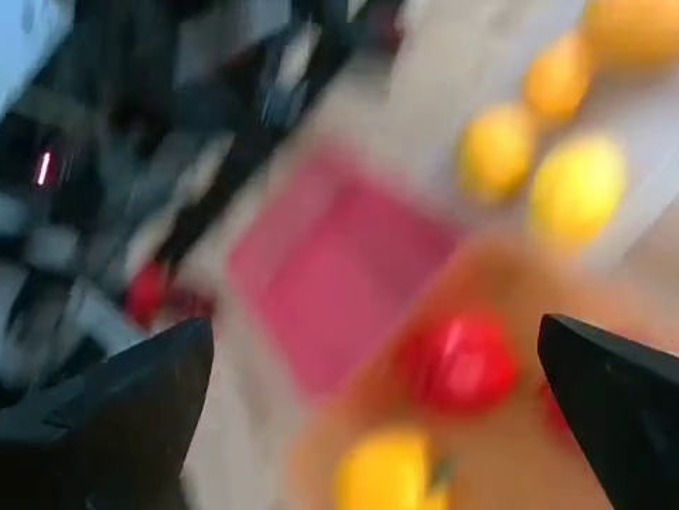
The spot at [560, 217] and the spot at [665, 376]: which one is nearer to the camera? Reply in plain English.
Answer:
The spot at [665, 376] is in front.
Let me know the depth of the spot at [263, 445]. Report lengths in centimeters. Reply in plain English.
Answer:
47.3 centimetres.
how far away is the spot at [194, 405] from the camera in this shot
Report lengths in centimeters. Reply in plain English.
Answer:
9.6 centimetres or so.
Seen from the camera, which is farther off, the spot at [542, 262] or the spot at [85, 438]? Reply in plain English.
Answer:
The spot at [542, 262] sits farther back.
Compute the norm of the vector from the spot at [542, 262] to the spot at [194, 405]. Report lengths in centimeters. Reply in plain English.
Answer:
approx 31.4 centimetres
